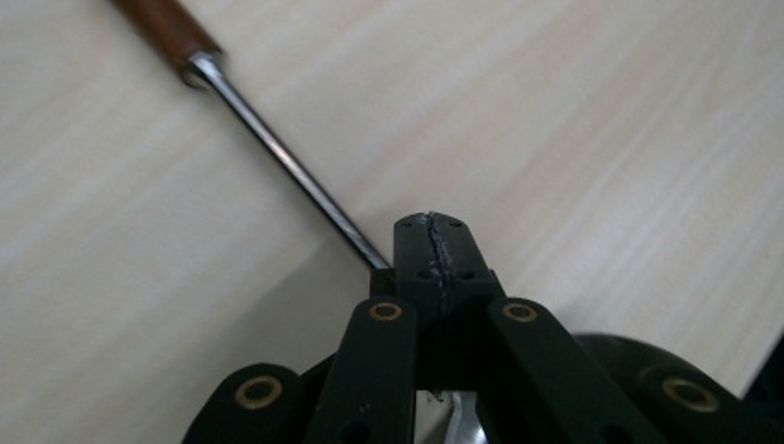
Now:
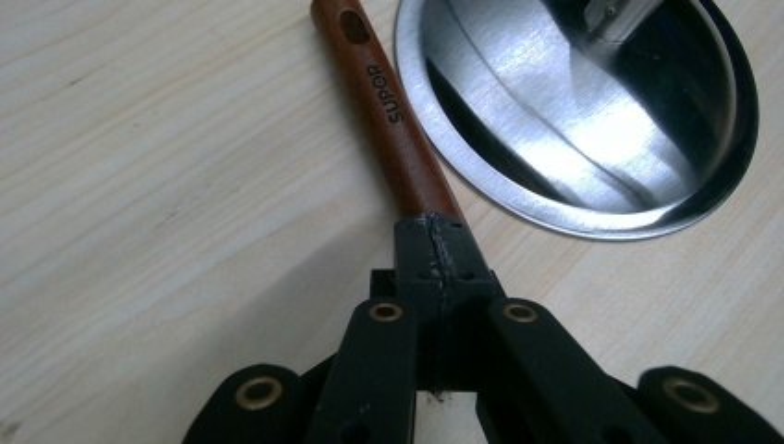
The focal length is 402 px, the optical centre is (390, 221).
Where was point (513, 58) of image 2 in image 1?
out of view
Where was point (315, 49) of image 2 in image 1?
out of view
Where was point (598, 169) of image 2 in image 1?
out of view
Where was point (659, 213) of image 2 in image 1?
out of view
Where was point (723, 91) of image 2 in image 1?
out of view
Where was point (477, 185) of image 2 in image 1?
out of view
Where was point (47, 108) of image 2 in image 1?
out of view
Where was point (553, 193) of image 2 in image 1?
out of view
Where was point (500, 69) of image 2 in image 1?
out of view
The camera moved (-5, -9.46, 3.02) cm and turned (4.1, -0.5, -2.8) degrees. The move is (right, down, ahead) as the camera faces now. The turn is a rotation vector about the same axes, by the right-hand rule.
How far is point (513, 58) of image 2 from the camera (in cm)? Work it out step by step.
In image 1: out of view, so can't triangulate
Depth ~ 15.1 cm
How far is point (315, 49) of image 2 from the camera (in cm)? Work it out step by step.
In image 1: out of view, so can't triangulate
Depth ~ 14.6 cm
